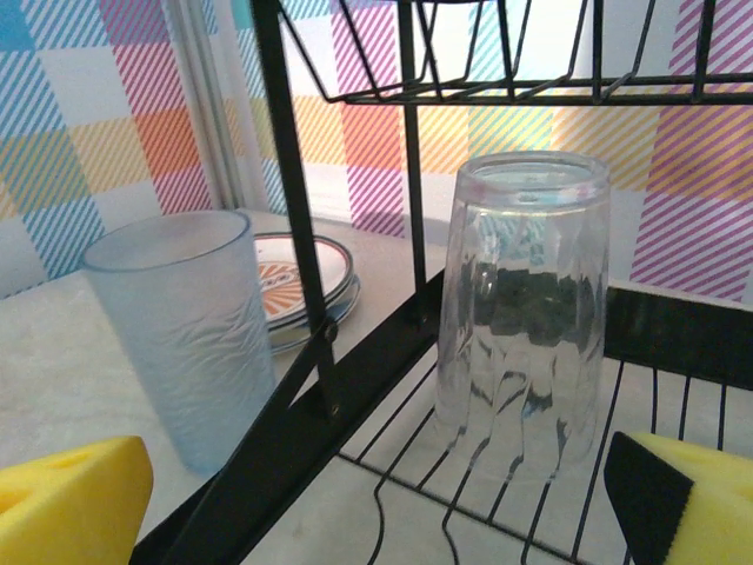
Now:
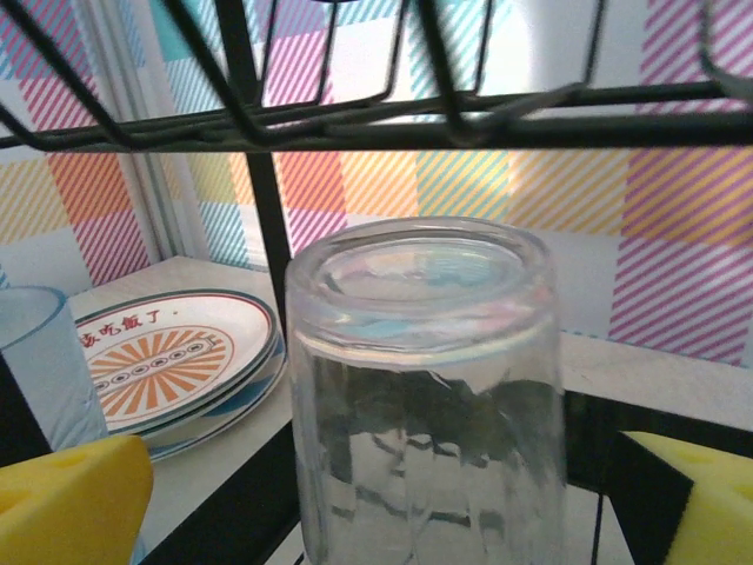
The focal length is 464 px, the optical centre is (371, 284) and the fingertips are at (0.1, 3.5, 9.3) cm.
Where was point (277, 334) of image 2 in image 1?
[353, 268]
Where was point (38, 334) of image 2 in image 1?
[235, 243]
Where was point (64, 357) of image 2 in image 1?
[248, 263]
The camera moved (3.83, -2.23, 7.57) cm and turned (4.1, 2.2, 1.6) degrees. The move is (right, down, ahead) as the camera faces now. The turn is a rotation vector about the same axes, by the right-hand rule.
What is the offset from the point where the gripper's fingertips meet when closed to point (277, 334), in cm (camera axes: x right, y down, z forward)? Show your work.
Match in image 1: (353, 268)
Lens distortion: small
Corrected for the turn = (353, 268) rotated by (-4.1, -2.2, -1.6) degrees = (335, 302)
Shift in x = 335 - 277 = 58 px
Pixels from centre = 335 - 371 = -36 px
Depth = (focal length * move right - pixels from centre * move ahead) / shift = (464 * 3.83 - (-36) * 7.57) / 58 = (1777.12 - (-272.52)) / 58 = 2049.64 / 58 = 35.3 cm
Right of the camera = (x - centre x) * depth / focal length = (277 - 371) * 35.3 / 464 = -7.2 cm
Down from the camera = (y - centre y) * depth / focal length = (334 - 284) * 35.3 / 464 = 3.8 cm
From the fingertips = (right, down, depth) - fingertips = (-7.2, 3.8, 35.3) - (0.1, 3.5, 9.3) = (-7.3, 0.3, 26.0) cm
Between the fingers? no
